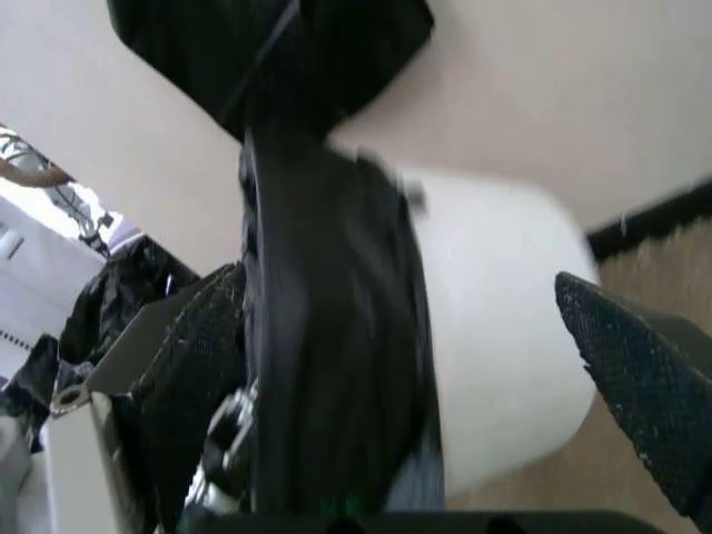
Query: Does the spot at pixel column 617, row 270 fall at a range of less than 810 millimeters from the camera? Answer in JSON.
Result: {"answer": true}
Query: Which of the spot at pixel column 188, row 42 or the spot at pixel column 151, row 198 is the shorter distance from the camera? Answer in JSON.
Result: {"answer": "spot at pixel column 188, row 42"}
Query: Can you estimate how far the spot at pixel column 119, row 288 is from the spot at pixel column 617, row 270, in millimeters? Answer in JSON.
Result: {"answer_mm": 1111}
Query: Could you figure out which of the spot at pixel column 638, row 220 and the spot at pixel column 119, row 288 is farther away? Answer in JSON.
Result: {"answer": "spot at pixel column 119, row 288"}
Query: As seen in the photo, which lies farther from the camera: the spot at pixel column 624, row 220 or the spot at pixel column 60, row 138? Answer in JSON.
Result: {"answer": "spot at pixel column 60, row 138"}
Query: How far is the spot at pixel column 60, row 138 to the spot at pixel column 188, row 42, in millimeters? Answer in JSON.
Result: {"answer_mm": 412}
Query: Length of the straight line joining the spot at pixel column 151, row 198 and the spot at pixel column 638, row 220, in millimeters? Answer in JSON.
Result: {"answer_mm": 847}
